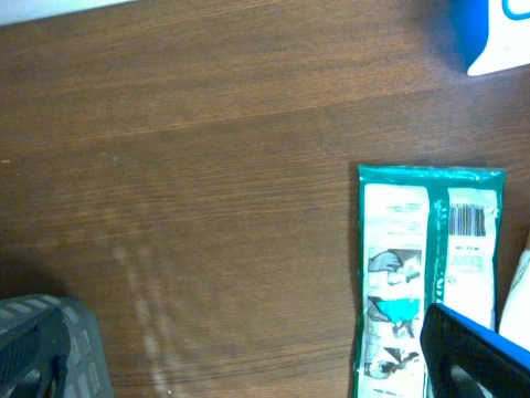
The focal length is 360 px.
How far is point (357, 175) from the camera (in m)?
0.371
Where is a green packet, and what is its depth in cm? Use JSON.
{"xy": [428, 208], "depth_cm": 34.6}
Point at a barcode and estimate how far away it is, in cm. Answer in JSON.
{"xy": [465, 213], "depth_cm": 34.4}
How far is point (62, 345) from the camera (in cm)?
9.3
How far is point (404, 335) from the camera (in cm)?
34.1
